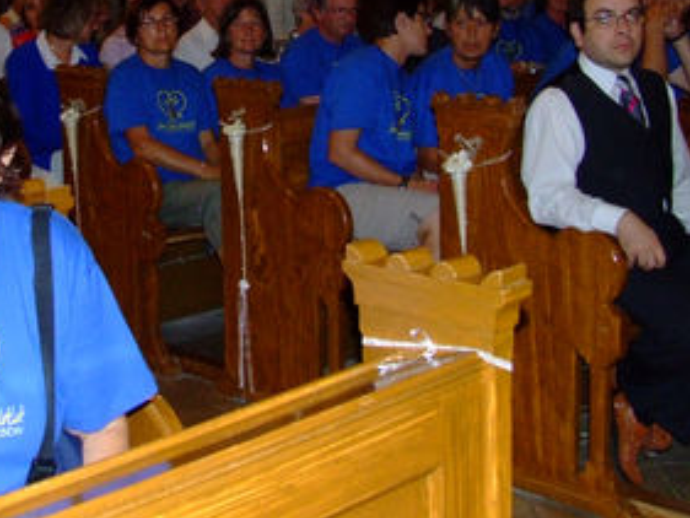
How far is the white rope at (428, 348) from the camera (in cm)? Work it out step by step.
Endpoints: (363, 351), (511, 358)
Physical size ≈ 26.6 cm
Apparent size = √((511 − 363)² + (358 − 351)²) = 148 px
Focal length ≈ 1260 px
Depth = focal length × physical size ÷ apparent size = 1260 × 26.6 ÷ 148 = 226.5 cm
